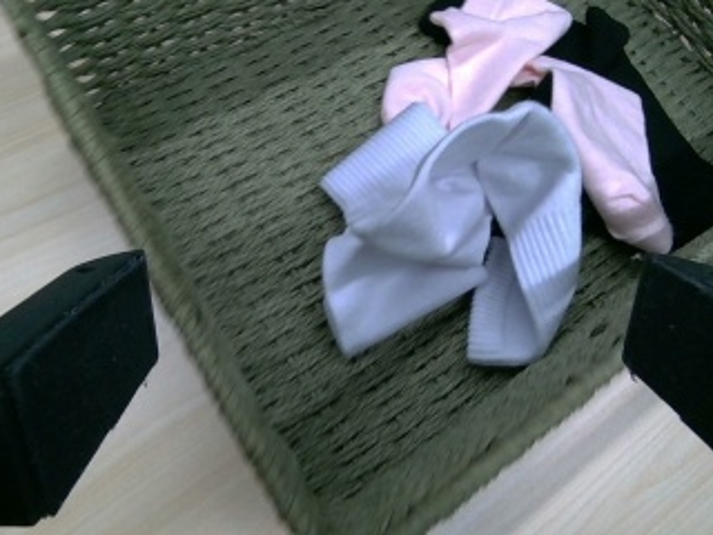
viewer distance to the spot at column 694, row 61 (inches):
13.3
pixel of the black sock:
column 691, row 186
direct distance the spot at column 486, row 495–the spot at column 674, row 56 (inches):
12.7
Euclidean the pink socks at column 598, row 137–the spot at column 542, row 161 (inches):
2.8
pixel of the white socks:
column 453, row 219
